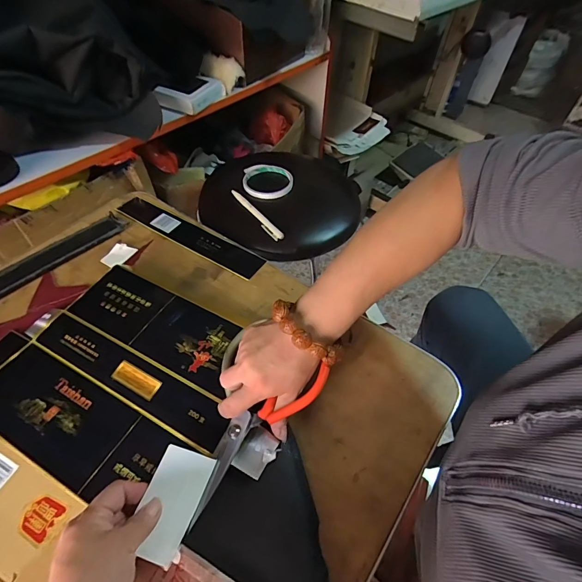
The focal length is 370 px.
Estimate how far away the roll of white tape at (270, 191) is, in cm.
63.5
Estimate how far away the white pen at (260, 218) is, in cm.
58.7
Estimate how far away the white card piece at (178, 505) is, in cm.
31.7
